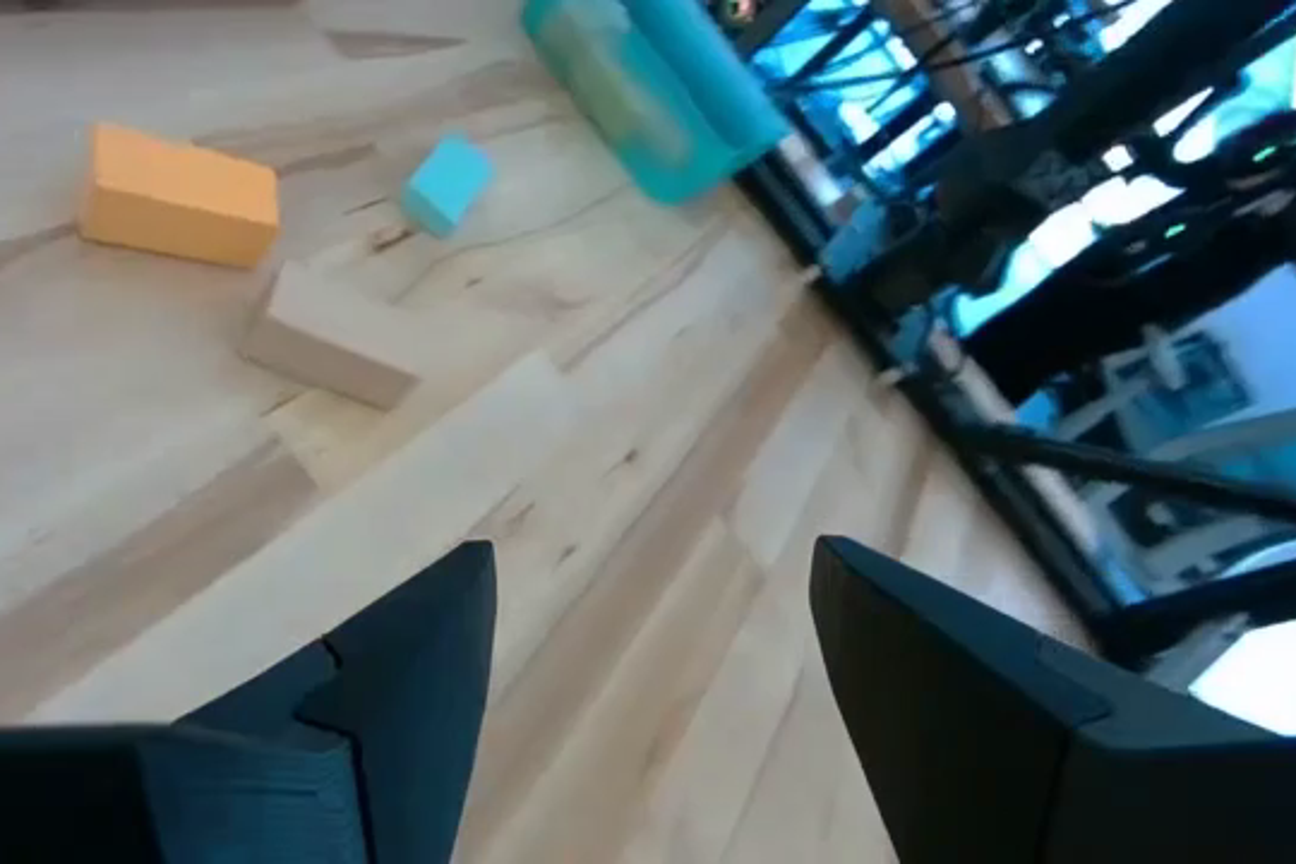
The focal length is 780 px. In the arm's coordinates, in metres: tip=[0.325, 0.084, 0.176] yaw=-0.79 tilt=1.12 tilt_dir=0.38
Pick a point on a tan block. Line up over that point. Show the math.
Tan block: pixel (330, 346)
Where the gripper would land: (224, 793)
Gap right in the image: about -0.011 m (measured parallel to the ground, though from here the point appears right of the landing spot)
Gap up in the image: about 0.148 m
Image right, in the arm's axes = (cos(yaw), sin(yaw)) = (cos(-0.79), sin(-0.79)) = (0.704, -0.710)
Image up, in the arm's axes = (-sin(yaw), cos(yaw)) = (0.710, 0.704)
Move = gap right * image right + gap up * image up = -0.011 * (0.704, -0.710) + 0.148 * (0.710, 0.704) = (0.097, 0.112) m
New position = tip + move = (0.325, 0.084) + (0.097, 0.112) = (0.422, 0.196) m
Distance to move = sqrt(0.097^2 + 0.112^2) = 0.148 m
Lined up before the move (within 0.02 m)? 0.148 >= 0.02, so no
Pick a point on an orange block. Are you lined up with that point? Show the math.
Orange block: pixel (178, 193)
Where the gripper would land: (224, 793)
Gap right in the image: about -0.076 m
Gap up in the image: about 0.181 m
Image right, in the arm's axes = (cos(yaw), sin(yaw)) = (cos(-0.79), sin(-0.79)) = (0.704, -0.710)
Image up, in the arm's axes = (-sin(yaw), cos(yaw)) = (0.710, 0.704)
Move = gap right * image right + gap up * image up = -0.076 * (0.704, -0.710) + 0.181 * (0.710, 0.704) = (0.075, 0.181) m
New position = tip + move = (0.325, 0.084) + (0.075, 0.181) = (0.400, 0.265) m
Distance to move = sqrt(0.075^2 + 0.181^2) = 0.196 m
Lined up (within 0.02 m)? 0.196 >= 0.02, so no
